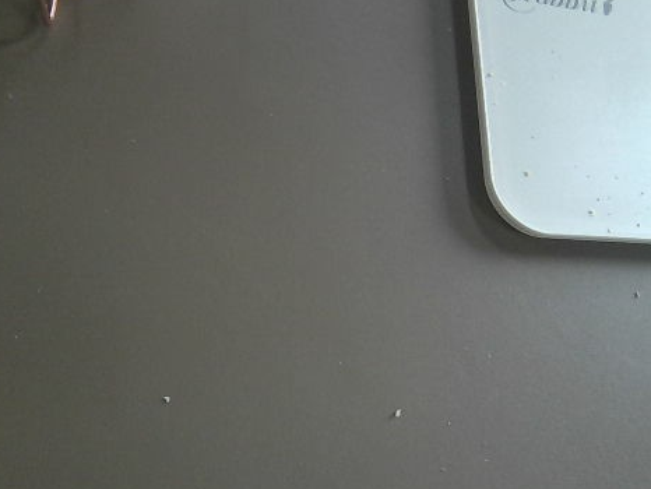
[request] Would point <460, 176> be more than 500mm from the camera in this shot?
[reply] No.
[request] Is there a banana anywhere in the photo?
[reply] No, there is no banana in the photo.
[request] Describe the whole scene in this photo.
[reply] A smooth dark grey surface fills most of the view, with a few small pale crumbs scattered on it. A flat, whitish object with a rounded corner and some upside-down lettering reaches in from the upper right, with specks on it too. A bit of something thin and coppery shows at the top left.
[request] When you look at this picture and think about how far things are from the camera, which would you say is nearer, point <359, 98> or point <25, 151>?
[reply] point <25, 151>
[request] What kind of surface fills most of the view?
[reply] Most of the view is a plain, smooth, dark grey surface.
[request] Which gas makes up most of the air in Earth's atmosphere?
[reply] Nitrogen
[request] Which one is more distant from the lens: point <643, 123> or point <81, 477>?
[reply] point <643, 123>
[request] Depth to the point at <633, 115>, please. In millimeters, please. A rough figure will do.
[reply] 422
